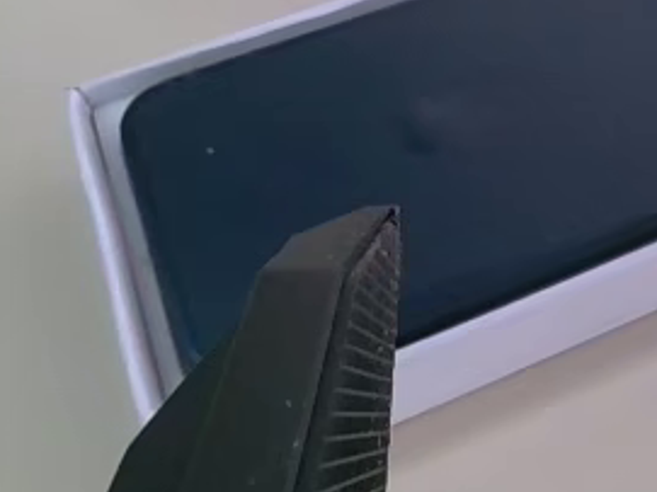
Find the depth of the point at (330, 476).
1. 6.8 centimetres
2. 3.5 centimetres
1
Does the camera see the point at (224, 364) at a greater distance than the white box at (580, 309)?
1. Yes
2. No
2
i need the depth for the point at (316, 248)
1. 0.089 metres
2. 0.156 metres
1
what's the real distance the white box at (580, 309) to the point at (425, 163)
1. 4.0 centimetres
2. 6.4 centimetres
1
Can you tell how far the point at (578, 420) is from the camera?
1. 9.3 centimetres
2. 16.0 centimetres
2
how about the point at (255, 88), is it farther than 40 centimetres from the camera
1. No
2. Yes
1
